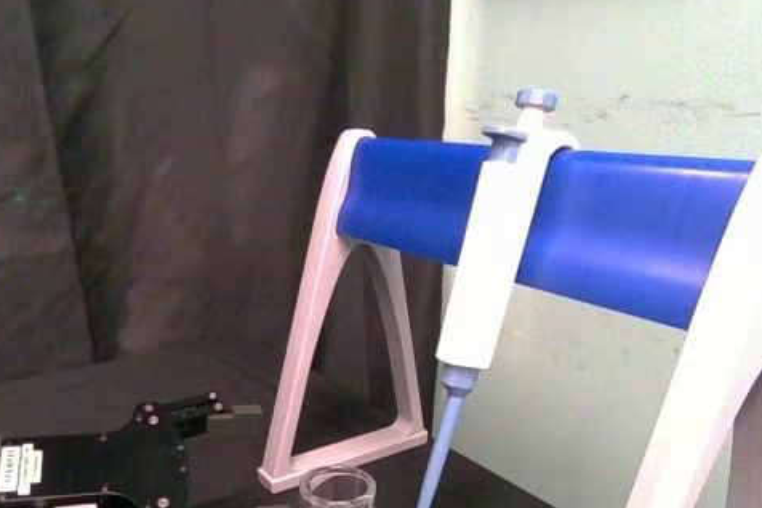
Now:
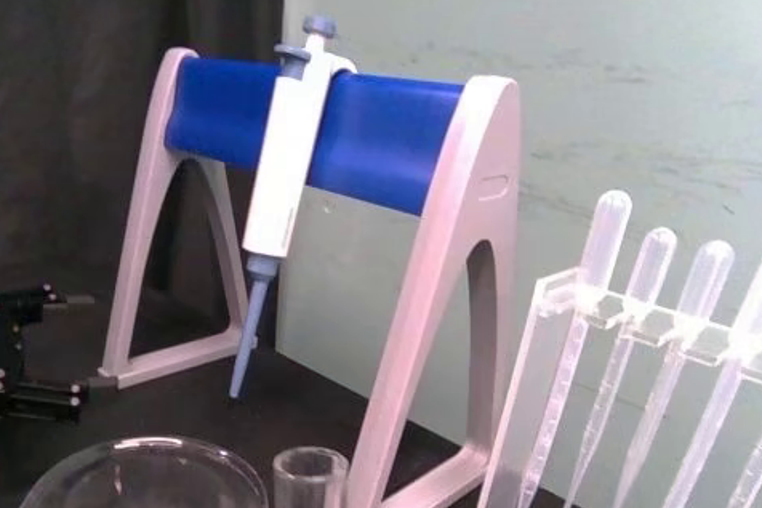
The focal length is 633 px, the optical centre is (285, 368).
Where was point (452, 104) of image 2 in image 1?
[731, 188]
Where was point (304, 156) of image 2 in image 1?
[517, 251]
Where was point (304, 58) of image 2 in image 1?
[520, 138]
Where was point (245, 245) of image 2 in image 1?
[440, 356]
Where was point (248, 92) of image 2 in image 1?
[439, 175]
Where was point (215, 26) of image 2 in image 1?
[376, 99]
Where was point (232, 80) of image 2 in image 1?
[420, 163]
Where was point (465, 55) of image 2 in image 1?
[669, 107]
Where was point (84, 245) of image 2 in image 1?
[240, 323]
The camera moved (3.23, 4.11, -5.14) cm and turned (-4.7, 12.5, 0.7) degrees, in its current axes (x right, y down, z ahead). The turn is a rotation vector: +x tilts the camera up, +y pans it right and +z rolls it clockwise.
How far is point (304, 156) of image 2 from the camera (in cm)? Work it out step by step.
Match in image 1: (517, 251)
Lens distortion: small
Without the rotation = (517, 251) rotated by (4.7, -12.5, -0.7) degrees = (371, 202)
Parallax in x = 371 - 304 = 67 px
Pixels from centre = 371 - 285 = 86 px
Depth = (focal length * move right - pixels from centre * move ahead) / parallax = (633 * 3.23 - 86 * (-5.14)) / 67 = (2044.59 - (-442.04)) / 67 = 2486.63 / 67 = 37.1 cm
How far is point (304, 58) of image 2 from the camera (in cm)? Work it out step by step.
Match in image 1: (520, 138)
Lens distortion: small
Without the rotation = (520, 138) rotated by (4.7, -12.5, -0.7) degrees = (374, 90)
Parallax in x = 374 - 304 = 70 px
Pixels from centre = 374 - 285 = 89 px
Depth = (focal length * move right - pixels from centre * move ahead) / parallax = (633 * 3.23 - 89 * (-5.14)) / 70 = (2044.59 - (-457.46)) / 70 = 2502.05 / 70 = 35.7 cm
